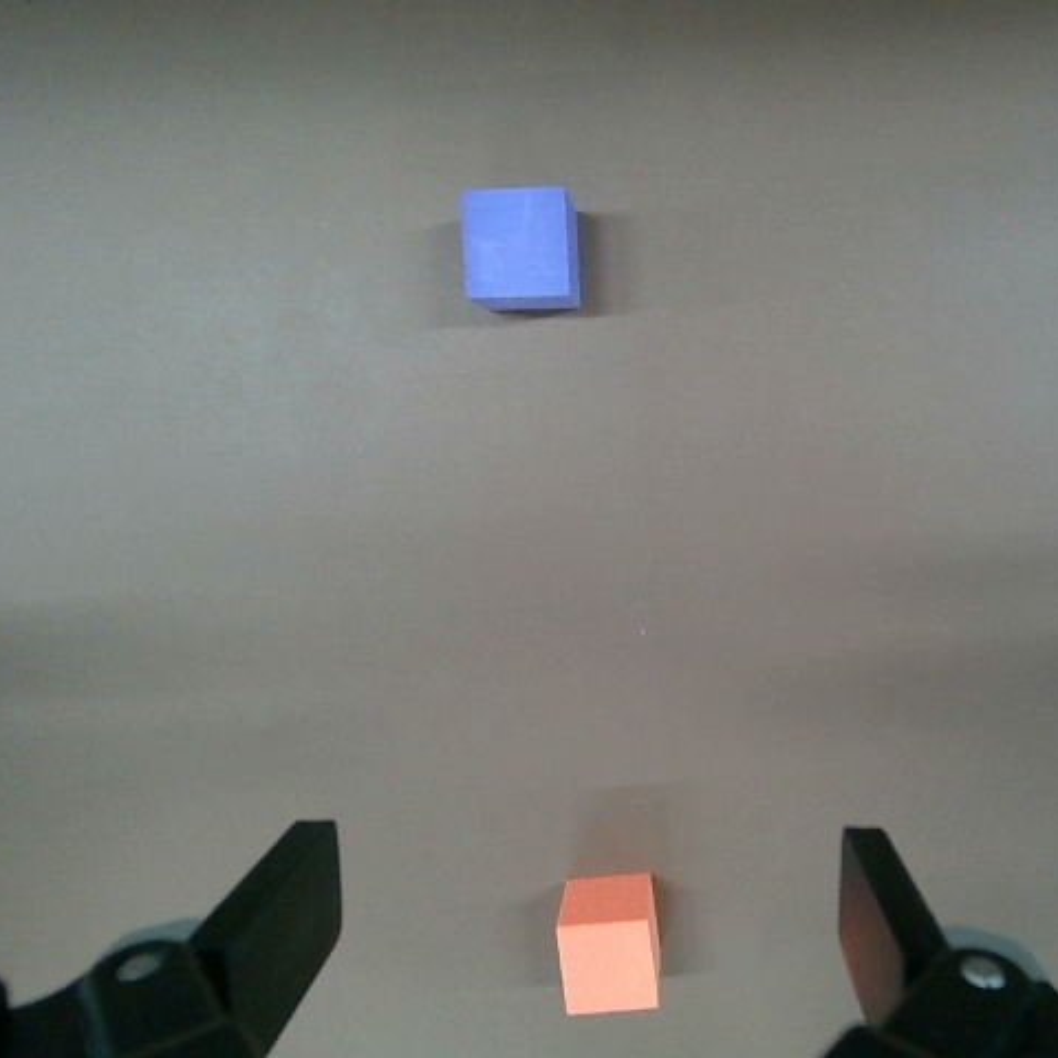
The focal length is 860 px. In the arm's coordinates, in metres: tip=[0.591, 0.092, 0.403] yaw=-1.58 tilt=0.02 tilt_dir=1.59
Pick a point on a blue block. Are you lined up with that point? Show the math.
Blue block: at (519, 230)
Going straight down, the gripper lands at: (646, 550)
Error right in the image: about -0.068 m
Error up in the image: about 0.193 m
Image right, in the arm's axes = (cos(yaw), sin(yaw)) = (cos(-1.58), sin(-1.58)) = (-0.009, -1.000)
Image up, in the arm's axes = (-sin(yaw), cos(yaw)) = (1.000, -0.009)
Move = error right * image right + error up * image up = -0.068 * (-0.009, -1.000) + 0.193 * (1.000, -0.009) = (0.194, 0.066) m
Target = tip + move = (0.591, 0.092) + (0.194, 0.066) = (0.785, 0.158) m
Distance to move = sqrt(0.194^2 + 0.066^2) = 0.205 m
Lined up (within 0.02 m)? 0.205 >= 0.02, so no
